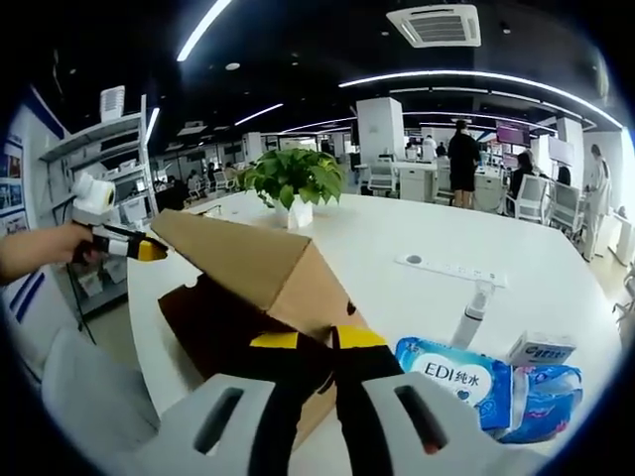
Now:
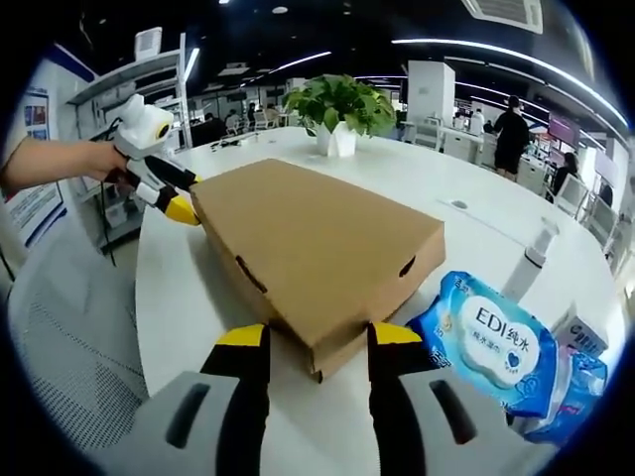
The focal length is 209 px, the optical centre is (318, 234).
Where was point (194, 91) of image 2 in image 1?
[156, 151]
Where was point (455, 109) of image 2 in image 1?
[406, 139]
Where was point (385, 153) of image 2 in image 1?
[342, 213]
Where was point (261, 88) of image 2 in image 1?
[219, 146]
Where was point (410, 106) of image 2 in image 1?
[362, 147]
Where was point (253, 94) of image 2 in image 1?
[212, 152]
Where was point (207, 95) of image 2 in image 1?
[168, 155]
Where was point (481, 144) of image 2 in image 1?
[435, 170]
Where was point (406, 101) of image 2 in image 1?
[358, 142]
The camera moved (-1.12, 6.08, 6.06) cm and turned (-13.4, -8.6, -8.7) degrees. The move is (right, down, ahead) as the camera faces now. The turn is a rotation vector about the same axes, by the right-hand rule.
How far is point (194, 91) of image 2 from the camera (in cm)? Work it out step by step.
In image 1: (156, 151)
Lens distortion: too large to triangulate
Depth ≈ 440.1 cm
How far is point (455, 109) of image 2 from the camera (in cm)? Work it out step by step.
In image 1: (406, 139)
Lens distortion: too large to triangulate
Depth ≈ 406.3 cm
